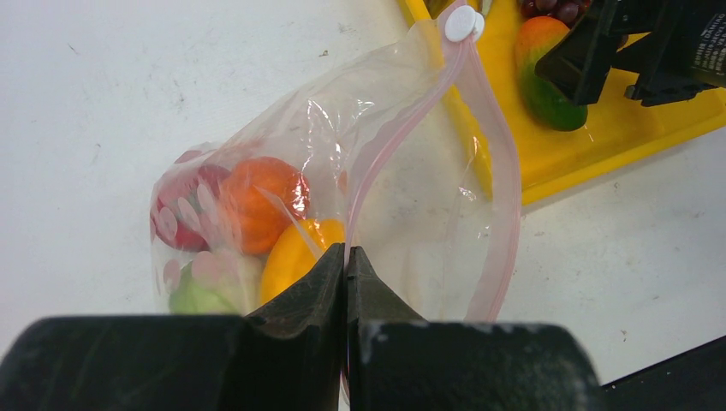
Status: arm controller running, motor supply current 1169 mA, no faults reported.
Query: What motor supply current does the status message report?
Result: 1169 mA
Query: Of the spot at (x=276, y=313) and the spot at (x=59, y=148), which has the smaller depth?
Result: spot at (x=276, y=313)
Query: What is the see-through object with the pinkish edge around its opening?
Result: a plastic bag
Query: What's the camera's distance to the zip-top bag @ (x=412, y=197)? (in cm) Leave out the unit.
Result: 38.1
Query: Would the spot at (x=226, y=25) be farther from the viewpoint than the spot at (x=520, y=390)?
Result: Yes.
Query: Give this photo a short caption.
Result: Gripper holding open a bag of produce
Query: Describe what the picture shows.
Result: A black gripper pinches the edge of a clear plastic bag with colourful fruit or vegetables inside, while another gripper is over a yellow tray of produce on a white surface.
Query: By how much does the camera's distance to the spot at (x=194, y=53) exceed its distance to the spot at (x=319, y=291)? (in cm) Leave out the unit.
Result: 30.6
